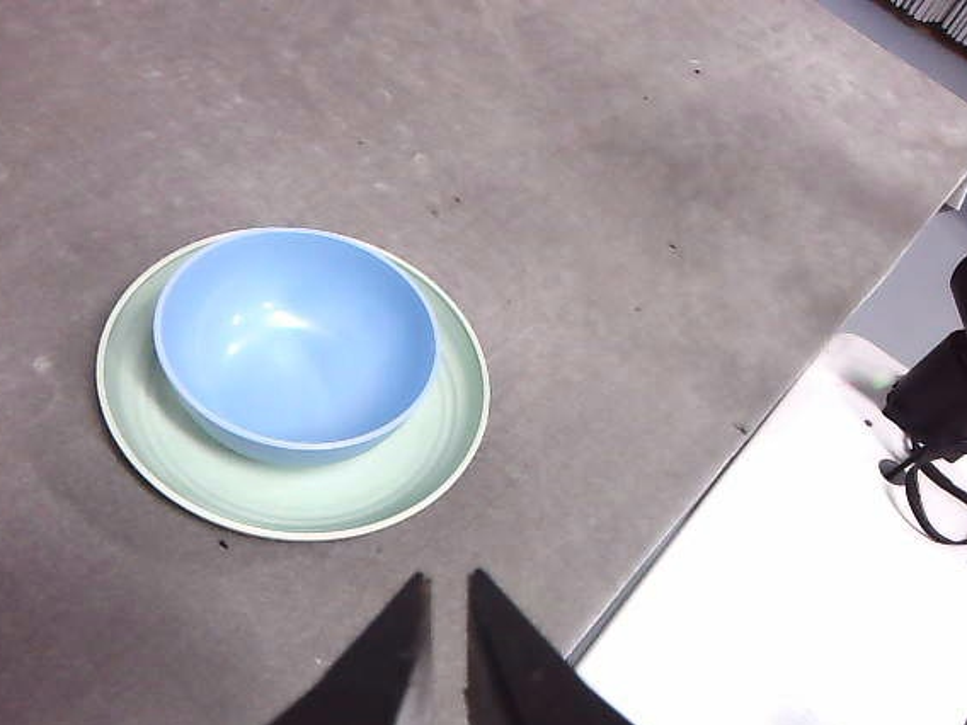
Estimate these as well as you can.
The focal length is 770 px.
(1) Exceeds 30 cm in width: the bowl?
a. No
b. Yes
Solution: a
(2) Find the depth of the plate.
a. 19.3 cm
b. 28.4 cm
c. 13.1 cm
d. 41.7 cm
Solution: d
